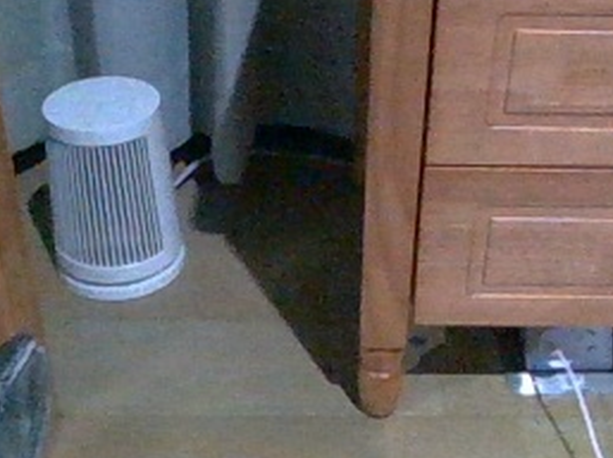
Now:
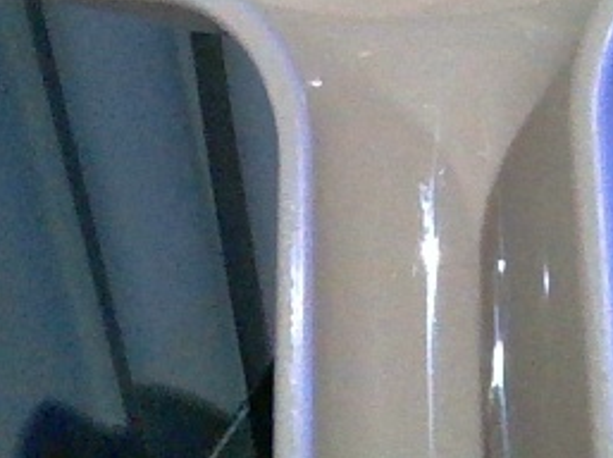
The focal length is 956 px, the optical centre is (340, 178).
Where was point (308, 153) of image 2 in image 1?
moved
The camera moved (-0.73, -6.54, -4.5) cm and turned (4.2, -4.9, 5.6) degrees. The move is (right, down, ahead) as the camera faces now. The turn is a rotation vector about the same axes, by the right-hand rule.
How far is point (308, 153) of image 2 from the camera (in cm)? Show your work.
In image 1: it moved, so can't triangulate
Depth by eye ≈ 8.3 cm
